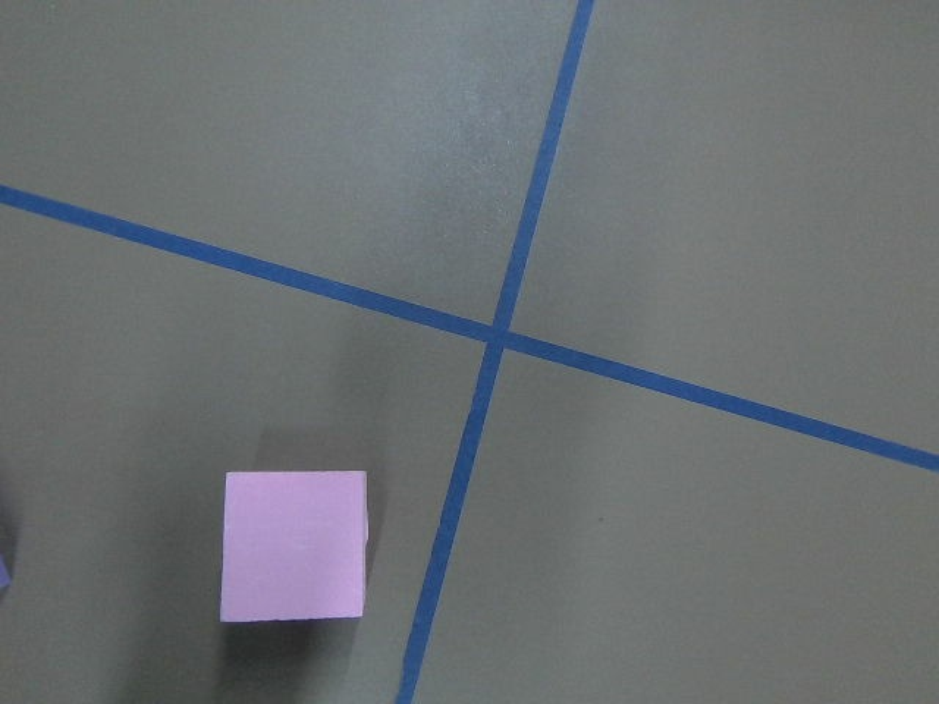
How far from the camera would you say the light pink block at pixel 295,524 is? 12 in.
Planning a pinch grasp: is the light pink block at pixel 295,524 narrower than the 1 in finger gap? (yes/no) No.
